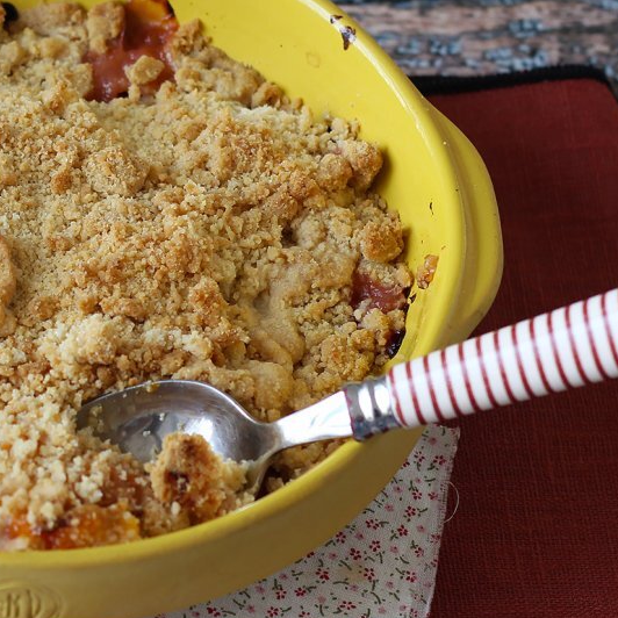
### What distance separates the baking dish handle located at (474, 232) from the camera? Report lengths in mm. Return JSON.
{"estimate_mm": 598}

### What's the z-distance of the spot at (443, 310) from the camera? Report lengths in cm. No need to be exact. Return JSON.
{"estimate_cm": 58}

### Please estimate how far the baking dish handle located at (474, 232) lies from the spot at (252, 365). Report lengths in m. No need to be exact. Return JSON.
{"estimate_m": 0.07}

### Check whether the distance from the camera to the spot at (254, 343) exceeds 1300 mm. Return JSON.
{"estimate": false}

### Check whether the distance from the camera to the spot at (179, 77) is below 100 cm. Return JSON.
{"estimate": true}

